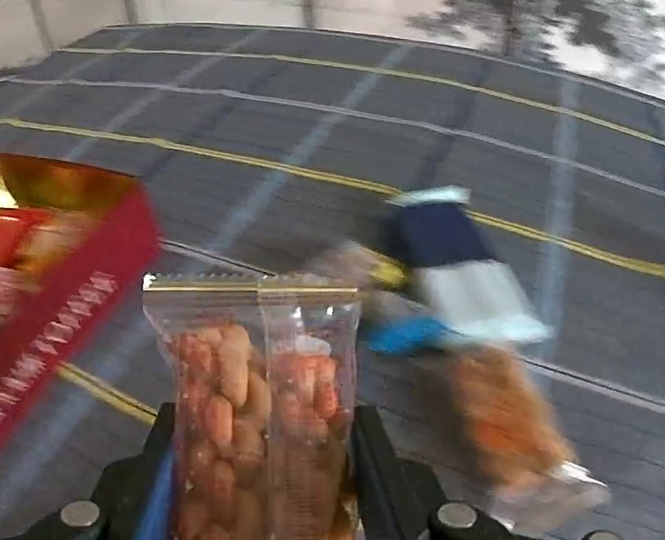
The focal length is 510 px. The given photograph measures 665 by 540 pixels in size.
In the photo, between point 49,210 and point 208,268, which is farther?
point 49,210

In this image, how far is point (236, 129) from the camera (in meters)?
0.440

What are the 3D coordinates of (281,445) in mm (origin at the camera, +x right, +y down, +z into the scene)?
(-10, 37, 104)

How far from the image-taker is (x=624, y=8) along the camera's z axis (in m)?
0.810

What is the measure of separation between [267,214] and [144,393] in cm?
15.4

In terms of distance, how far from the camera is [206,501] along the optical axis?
0.098 metres

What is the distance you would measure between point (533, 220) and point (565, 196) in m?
0.048

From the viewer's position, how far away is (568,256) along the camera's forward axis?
311 mm

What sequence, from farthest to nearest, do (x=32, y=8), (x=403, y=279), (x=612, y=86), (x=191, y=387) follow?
(x=32, y=8) → (x=612, y=86) → (x=403, y=279) → (x=191, y=387)

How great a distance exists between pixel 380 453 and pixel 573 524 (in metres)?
0.153

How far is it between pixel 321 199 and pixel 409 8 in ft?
2.797

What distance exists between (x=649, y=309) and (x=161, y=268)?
309 mm

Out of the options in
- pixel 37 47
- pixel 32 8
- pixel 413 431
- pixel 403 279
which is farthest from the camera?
pixel 37 47

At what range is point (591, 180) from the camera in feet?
1.230

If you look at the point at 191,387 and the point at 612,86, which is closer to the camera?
the point at 191,387

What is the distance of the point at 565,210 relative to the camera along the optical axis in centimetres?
34.5

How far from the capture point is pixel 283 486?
0.100 meters

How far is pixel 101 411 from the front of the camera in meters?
0.233

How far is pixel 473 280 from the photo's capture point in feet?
0.897

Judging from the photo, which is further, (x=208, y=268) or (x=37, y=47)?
(x=37, y=47)

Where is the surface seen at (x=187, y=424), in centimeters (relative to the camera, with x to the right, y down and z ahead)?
(-3.1, 3.4, 10.6)

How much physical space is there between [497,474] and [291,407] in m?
0.131

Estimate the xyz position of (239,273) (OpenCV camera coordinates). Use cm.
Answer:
(-5.6, 0.2, 30.4)
